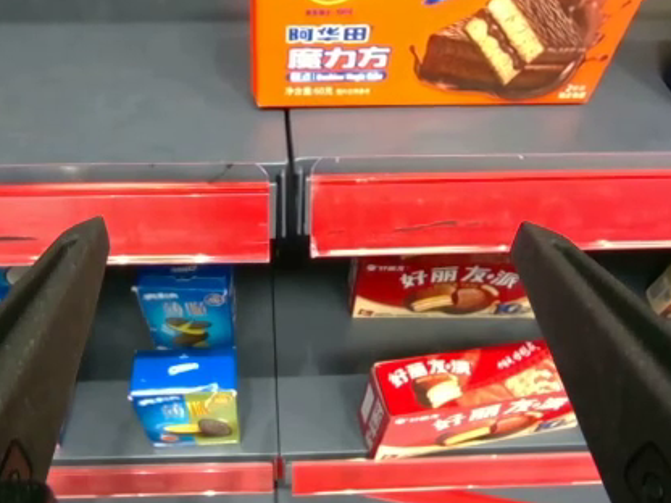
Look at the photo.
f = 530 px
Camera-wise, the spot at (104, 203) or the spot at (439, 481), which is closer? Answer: The spot at (104, 203).
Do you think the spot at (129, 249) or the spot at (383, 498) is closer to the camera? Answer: The spot at (129, 249).
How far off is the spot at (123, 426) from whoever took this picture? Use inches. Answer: 21.8 inches.
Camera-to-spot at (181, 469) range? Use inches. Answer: 21.7 inches.
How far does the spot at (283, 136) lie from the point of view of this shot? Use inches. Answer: 10.4 inches.
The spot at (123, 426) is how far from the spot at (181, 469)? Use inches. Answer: 3.1 inches.
